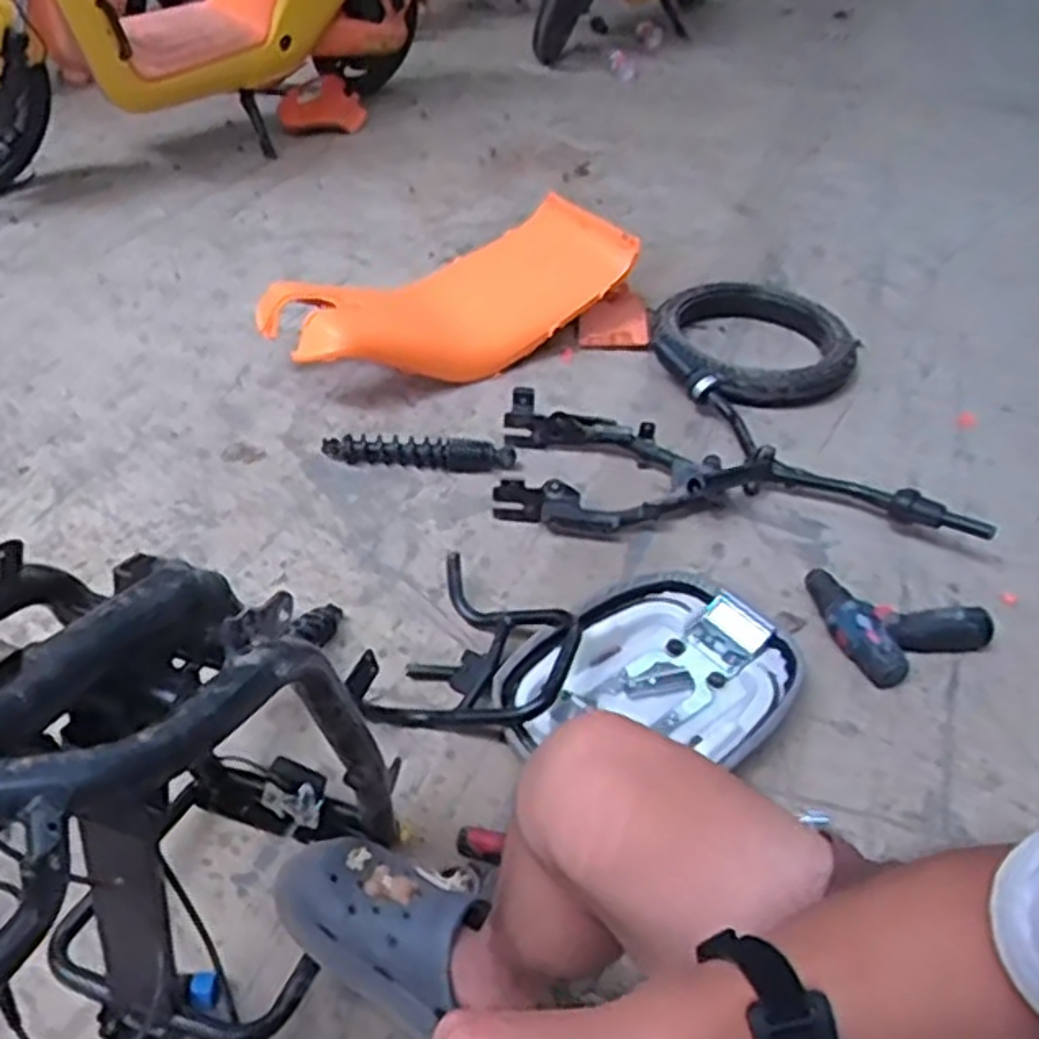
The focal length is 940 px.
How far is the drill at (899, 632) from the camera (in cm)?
123.7
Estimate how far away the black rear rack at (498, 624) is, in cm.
109.4
